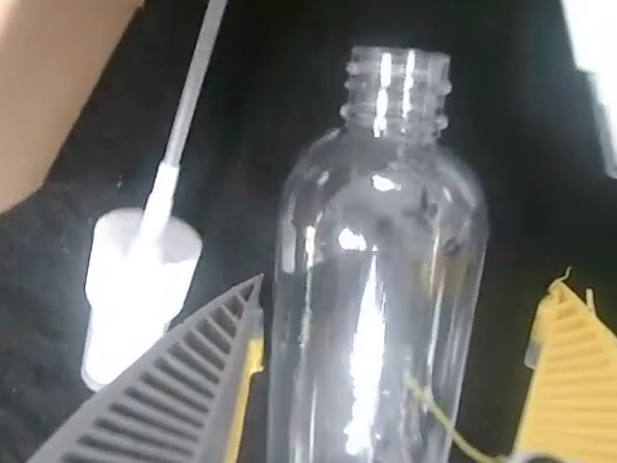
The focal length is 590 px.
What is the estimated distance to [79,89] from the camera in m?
0.140

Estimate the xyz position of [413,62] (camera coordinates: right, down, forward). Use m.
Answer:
(0.019, -0.031, 0.105)

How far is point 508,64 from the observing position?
0.133m

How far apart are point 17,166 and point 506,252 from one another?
117 millimetres

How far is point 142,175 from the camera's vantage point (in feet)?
0.501

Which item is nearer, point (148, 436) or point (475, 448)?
point (148, 436)

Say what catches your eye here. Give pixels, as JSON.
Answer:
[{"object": "uncapped bottle", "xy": [374, 194]}]

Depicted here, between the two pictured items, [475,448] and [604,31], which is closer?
[604,31]

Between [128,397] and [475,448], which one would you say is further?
[475,448]

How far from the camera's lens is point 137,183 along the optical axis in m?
0.154

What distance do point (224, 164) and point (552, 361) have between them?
0.290 feet

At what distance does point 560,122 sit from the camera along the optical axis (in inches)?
5.35

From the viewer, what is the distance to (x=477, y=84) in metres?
0.136

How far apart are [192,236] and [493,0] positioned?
9.0 cm

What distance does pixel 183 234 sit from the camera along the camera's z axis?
146 millimetres

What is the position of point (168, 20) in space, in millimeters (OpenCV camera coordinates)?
(-33, -50, 140)

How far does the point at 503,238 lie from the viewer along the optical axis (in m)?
0.146

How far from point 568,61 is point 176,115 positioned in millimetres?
93
